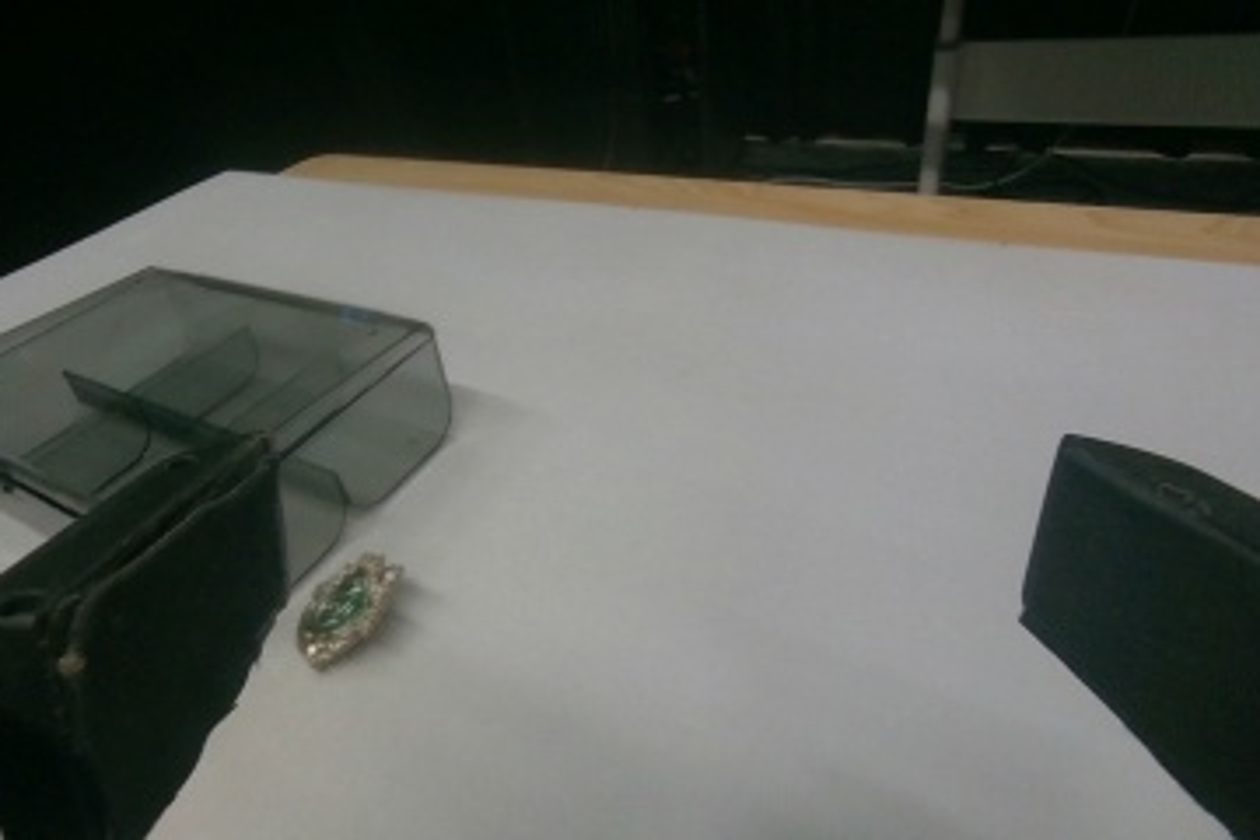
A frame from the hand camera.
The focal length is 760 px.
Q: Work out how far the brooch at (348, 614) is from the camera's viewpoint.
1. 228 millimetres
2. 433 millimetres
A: 1.
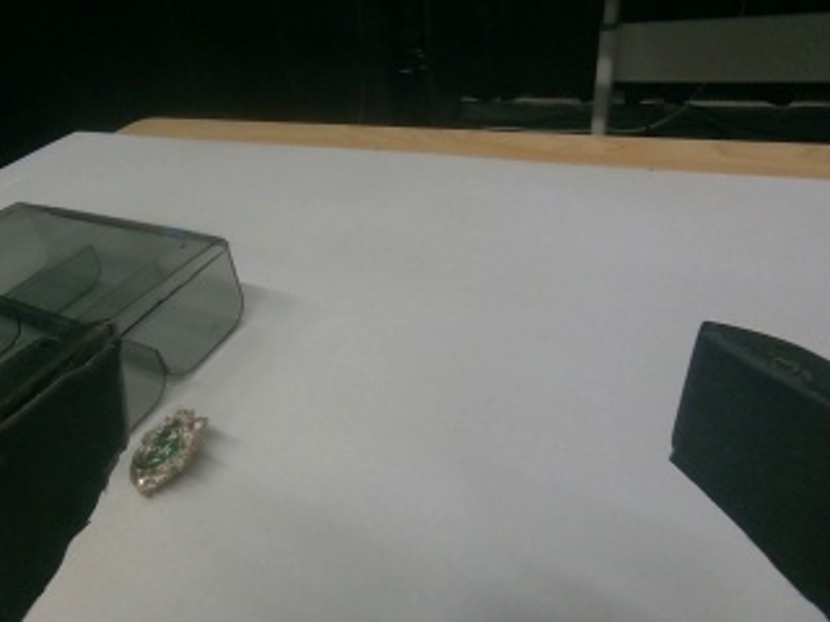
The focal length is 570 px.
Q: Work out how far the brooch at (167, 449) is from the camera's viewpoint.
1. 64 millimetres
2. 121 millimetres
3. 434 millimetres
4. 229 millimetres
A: 4.
